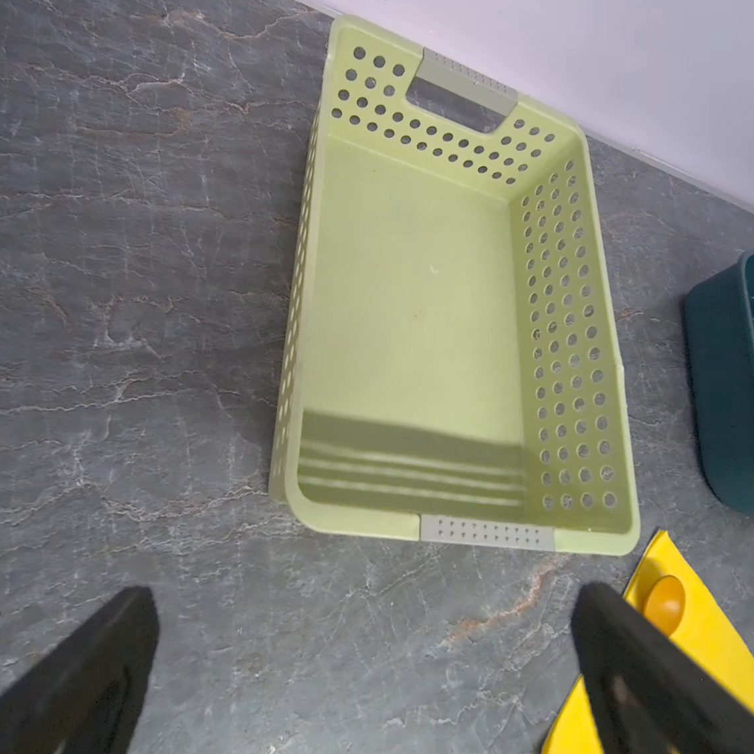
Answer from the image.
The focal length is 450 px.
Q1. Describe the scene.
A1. An empty pale green basket with holes in its sides and grey handles sits on a dark grey, veined surface. A dark teal container is partly visible at the right edge, and a small orange rounded object rests on something flat and yellow at the lower right. Two blurry dark gripper fingers show at the bottom, and a pale wall is at the top right.

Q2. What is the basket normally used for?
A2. Storing or carrying items

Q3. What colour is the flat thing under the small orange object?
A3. Yellow

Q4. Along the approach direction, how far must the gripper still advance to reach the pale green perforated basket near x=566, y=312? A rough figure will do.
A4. 25 centimetres

